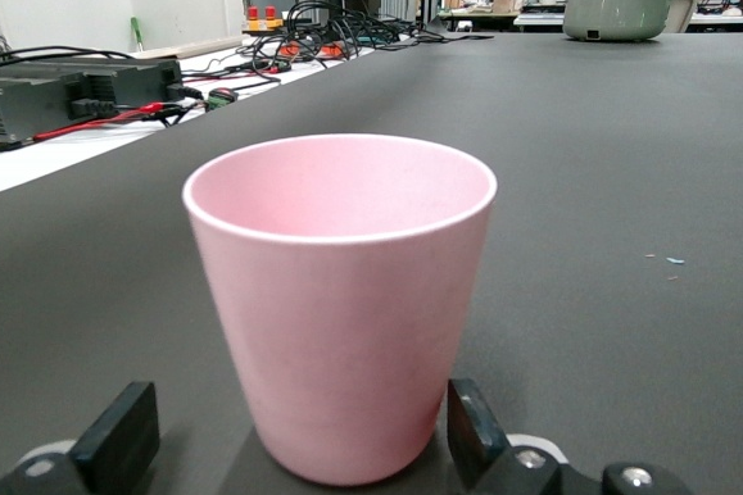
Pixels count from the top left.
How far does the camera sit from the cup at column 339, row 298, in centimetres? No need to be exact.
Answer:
10 cm
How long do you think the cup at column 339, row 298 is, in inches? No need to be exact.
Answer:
4 in
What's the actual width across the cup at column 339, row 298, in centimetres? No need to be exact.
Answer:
6 cm
